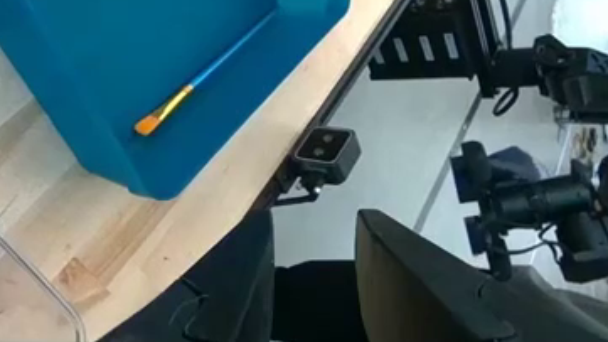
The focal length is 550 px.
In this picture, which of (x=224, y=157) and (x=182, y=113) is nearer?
(x=182, y=113)

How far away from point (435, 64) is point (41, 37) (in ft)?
2.364

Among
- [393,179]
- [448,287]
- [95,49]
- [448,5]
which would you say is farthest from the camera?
[393,179]

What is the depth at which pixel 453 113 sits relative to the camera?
291.8 cm

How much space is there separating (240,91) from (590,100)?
623 millimetres

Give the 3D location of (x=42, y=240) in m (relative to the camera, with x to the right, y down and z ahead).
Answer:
(-0.155, 0.041, 0.315)

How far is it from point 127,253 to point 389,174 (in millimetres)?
2073

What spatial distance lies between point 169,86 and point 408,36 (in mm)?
563

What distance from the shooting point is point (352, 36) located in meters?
0.572

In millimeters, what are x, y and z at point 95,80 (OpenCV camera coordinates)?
(-131, -57, 331)

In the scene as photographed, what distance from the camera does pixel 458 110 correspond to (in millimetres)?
2958

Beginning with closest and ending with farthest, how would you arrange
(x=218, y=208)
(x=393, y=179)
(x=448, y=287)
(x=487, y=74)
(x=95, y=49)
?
(x=448, y=287) < (x=95, y=49) < (x=218, y=208) < (x=487, y=74) < (x=393, y=179)

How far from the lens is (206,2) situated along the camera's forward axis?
401 mm

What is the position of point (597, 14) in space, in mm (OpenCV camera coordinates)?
(1983, -1068, 3760)

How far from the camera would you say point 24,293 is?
12.15 inches

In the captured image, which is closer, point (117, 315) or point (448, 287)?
point (448, 287)

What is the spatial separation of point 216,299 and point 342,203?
202.7 centimetres

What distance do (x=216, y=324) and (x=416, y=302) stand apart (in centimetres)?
2.9

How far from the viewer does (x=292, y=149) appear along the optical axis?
1.641ft

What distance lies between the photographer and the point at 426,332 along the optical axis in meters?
0.075

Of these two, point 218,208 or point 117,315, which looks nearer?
point 117,315

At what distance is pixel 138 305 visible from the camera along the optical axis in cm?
37.5

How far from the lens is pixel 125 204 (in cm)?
36.0
